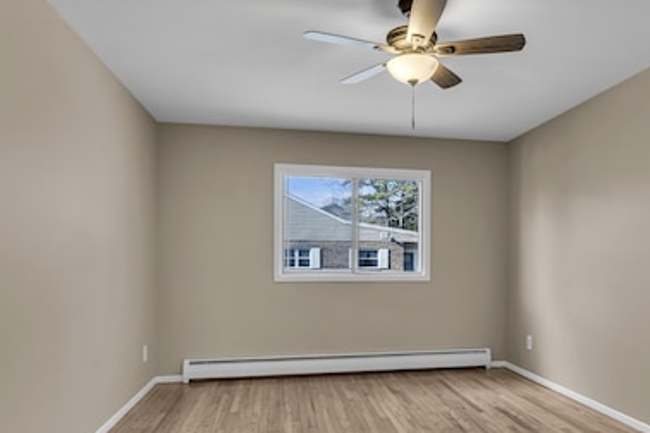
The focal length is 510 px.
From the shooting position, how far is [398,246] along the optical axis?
5.37m

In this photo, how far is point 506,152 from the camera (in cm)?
545

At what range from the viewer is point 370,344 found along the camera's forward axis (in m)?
5.13

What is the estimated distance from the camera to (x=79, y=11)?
2973 mm

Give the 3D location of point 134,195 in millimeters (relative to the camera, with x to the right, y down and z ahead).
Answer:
(-1493, -153, 4372)

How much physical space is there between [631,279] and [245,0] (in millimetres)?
3033

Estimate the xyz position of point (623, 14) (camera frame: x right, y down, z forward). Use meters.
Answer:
(1.60, -1.08, 2.62)

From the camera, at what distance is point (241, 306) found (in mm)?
5062

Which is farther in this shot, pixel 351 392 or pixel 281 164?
pixel 281 164

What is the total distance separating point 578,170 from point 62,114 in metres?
3.68

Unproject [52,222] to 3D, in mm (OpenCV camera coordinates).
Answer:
(-1374, 46, 2838)

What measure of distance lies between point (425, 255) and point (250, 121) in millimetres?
2200

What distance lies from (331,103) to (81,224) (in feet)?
6.91

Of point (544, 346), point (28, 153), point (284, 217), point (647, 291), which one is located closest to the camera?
point (28, 153)

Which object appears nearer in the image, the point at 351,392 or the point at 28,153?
the point at 28,153

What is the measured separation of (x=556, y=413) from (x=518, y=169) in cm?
258

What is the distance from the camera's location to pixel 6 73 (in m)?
2.44

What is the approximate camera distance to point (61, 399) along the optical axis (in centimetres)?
285

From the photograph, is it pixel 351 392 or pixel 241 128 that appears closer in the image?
pixel 351 392

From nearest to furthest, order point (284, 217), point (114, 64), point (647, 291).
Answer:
point (647, 291) < point (114, 64) < point (284, 217)

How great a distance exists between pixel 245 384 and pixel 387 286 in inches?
66.5

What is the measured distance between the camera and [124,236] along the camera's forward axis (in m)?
4.08

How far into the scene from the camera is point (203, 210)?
513cm
